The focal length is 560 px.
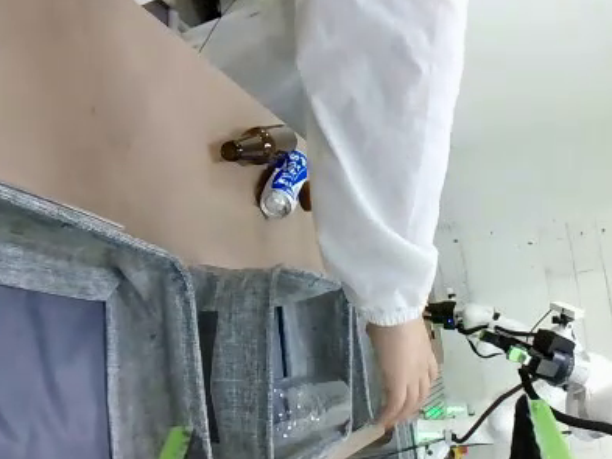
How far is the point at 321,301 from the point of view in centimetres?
79.2

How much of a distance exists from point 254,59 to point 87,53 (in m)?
1.73

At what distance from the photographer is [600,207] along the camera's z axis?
3234mm

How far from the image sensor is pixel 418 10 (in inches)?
14.37

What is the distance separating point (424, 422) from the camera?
2.14 meters

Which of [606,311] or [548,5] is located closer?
[548,5]

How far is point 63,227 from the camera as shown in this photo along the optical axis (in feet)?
1.25

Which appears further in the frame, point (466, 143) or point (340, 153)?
point (466, 143)

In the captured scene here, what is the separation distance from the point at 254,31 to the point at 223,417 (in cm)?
192.4

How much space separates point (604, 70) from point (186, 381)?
9.411 feet

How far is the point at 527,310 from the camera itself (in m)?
3.38

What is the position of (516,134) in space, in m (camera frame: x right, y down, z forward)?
(1.337, -0.627, 3.422)

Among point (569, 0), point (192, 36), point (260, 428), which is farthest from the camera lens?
point (192, 36)

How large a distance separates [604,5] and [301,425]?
224.3 centimetres

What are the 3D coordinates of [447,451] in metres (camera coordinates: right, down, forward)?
(0.559, 0.877, 2.065)

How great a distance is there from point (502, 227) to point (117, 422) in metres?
3.41

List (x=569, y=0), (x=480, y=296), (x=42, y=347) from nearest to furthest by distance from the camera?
(x=42, y=347)
(x=569, y=0)
(x=480, y=296)

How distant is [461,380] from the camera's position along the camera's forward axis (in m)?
3.39

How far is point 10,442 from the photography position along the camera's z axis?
13.34 inches

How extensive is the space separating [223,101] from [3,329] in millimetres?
490

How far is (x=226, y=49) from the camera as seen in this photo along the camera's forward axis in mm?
2234

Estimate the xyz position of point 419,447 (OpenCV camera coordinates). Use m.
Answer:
(0.419, 0.805, 1.954)

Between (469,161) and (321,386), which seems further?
(469,161)
